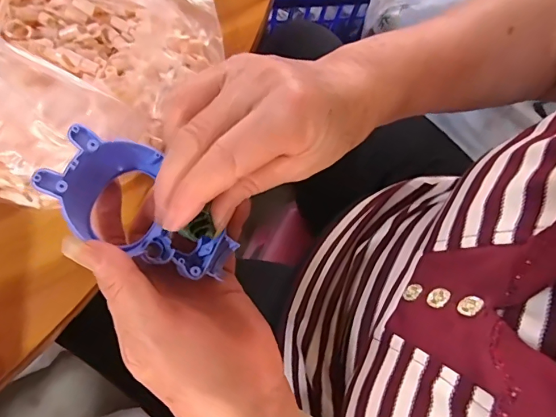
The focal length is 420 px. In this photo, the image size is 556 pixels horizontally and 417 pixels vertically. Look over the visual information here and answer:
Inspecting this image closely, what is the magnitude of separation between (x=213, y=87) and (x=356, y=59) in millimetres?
90

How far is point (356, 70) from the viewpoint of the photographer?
0.768 ft

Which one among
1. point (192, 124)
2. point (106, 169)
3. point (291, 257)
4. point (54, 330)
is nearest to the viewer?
point (192, 124)

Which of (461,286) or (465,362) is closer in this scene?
(465,362)

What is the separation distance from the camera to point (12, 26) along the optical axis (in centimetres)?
24.5

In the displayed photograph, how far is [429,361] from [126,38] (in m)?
0.256

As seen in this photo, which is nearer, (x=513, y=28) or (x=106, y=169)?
(x=106, y=169)

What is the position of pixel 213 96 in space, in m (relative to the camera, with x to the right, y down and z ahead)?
(-0.030, -0.052, 0.194)

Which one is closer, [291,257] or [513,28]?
[513,28]

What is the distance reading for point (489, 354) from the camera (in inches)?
7.10

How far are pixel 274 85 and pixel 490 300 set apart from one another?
0.453ft

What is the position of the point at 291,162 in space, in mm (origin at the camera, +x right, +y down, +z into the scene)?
(6, -23, 209)

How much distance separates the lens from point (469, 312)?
20.5 cm

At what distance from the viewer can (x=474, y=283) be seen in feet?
0.701

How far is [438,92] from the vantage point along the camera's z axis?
267 millimetres

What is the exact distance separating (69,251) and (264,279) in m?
0.322

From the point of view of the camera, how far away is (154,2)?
0.264m

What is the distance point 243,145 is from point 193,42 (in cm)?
12.8

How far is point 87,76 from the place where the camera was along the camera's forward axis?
0.827 feet

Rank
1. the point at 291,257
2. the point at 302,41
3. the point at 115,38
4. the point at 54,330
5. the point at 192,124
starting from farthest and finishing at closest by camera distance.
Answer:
the point at 302,41 > the point at 291,257 > the point at 115,38 > the point at 54,330 > the point at 192,124

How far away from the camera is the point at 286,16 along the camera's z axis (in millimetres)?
826

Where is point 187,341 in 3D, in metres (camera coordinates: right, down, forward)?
(-0.040, 0.058, 0.181)

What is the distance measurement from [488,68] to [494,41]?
1.7 centimetres
